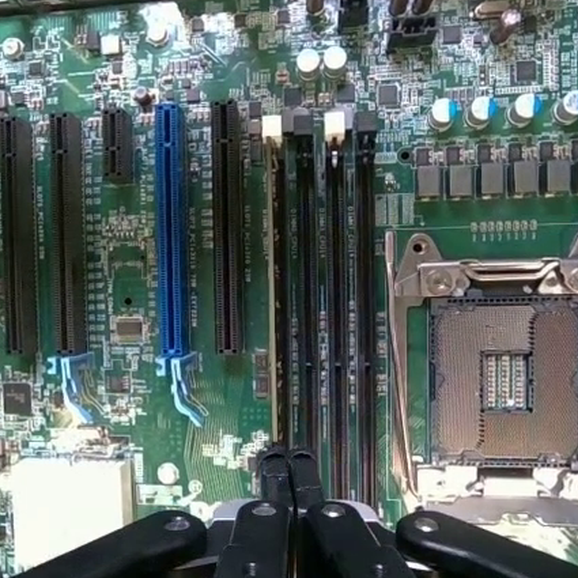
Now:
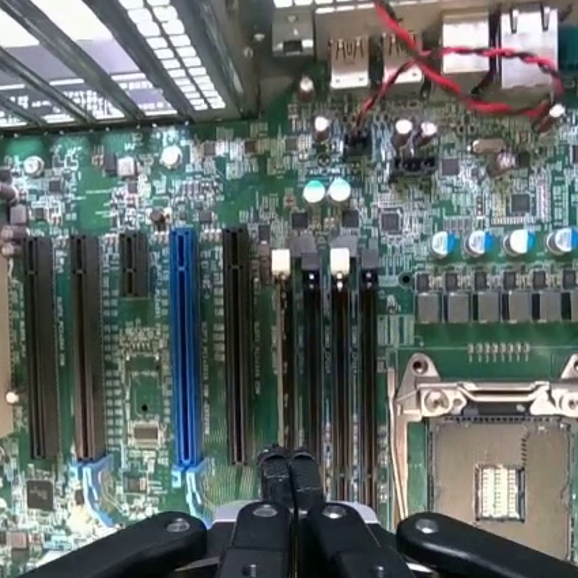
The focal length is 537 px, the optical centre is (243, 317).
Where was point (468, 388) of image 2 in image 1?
[472, 268]
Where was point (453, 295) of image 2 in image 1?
[455, 169]
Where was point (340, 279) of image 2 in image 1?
[335, 153]
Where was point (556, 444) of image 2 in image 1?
[566, 325]
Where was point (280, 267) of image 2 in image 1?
[271, 133]
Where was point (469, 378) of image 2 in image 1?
[473, 258]
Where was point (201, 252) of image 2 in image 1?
[189, 132]
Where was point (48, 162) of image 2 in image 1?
[28, 44]
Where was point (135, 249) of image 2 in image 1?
[118, 125]
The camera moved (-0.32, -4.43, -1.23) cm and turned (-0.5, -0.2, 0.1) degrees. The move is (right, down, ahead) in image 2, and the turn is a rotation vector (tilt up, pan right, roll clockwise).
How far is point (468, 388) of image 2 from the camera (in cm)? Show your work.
In image 1: (472, 268)
Lens distortion: small
With the camera's turn undone = (472, 268) rotated by (0.5, 0.2, -0.1) degrees = (474, 263)
Parallax in y = 263 - 388 = -125 px
Pixels from centre = 263 - 317 = -54 px
Depth = (focal length · move down - pixels from centre · move ahead) / parallax = (537 · (-4.43) - (-54) · (-1.23)) / (-125) = (-2378.91 - 66.42) / (-125) = -2445.33 / (-125) = 19.6 cm
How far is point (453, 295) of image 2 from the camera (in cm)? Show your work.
In image 1: (455, 169)
Lens distortion: small
With the camera's turn undone = (455, 169) rotated by (0.5, 0.2, -0.1) degrees = (457, 163)
Parallax in y = 163 - 295 = -132 px
Pixels from centre = 163 - 317 = -154 px
Depth = (focal length · move down - pixels from centre · move ahead) / parallax = (537 · (-4.43) - (-154) · (-1.23)) / (-132) = (-2378.91 - 189.42) / (-132) = -2568.33 / (-132) = 19.5 cm
